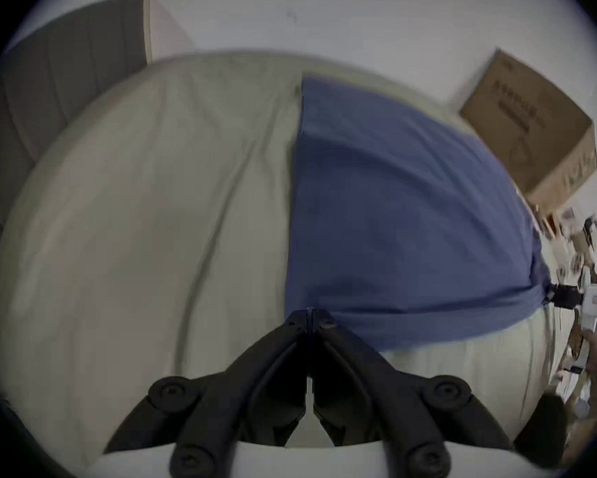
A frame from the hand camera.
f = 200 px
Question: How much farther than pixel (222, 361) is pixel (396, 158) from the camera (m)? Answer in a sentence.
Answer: Depth difference is 0.113 m.

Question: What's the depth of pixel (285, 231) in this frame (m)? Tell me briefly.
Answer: Roughly 0.138 m.

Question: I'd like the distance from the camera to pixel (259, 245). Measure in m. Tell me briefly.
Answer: 0.128 m from the camera.

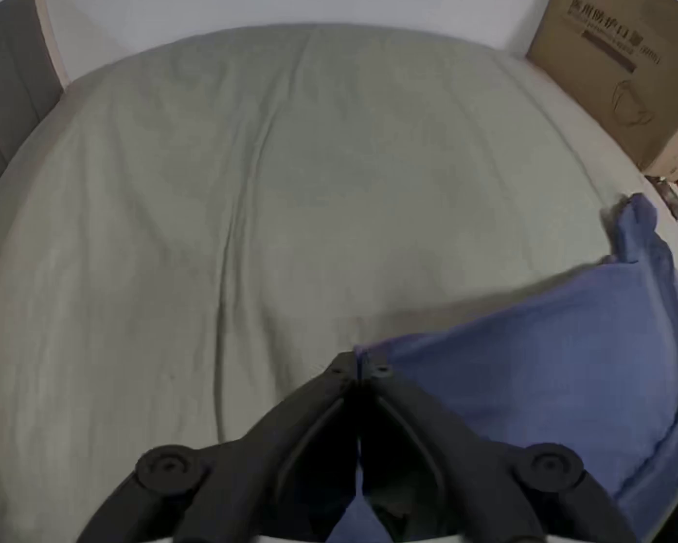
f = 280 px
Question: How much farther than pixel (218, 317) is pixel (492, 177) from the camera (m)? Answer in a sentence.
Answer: Depth difference is 0.085 m.

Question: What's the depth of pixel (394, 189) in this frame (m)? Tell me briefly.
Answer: Roughly 0.251 m.

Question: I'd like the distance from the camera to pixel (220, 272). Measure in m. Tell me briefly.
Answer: 0.203 m from the camera.

